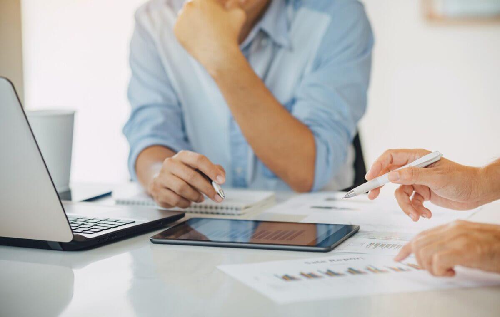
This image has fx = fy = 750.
- What is the depth value of the black tablet @ column 256, row 234?
Options: 0.88 m | 1.69 m | 3.25 m
- 0.88 m
- The white paper coffee cup @ column 55, row 142 is how far from the camera?
Options: 0.66 m | 0.39 m | 1.11 m | 0.23 m
- 1.11 m
- What is the Euclidean distance between the black tablet @ column 256, row 234 and the ballpoint pen @ column 385, row 176?
Options: 0.16 m | 0.08 m
- 0.16 m
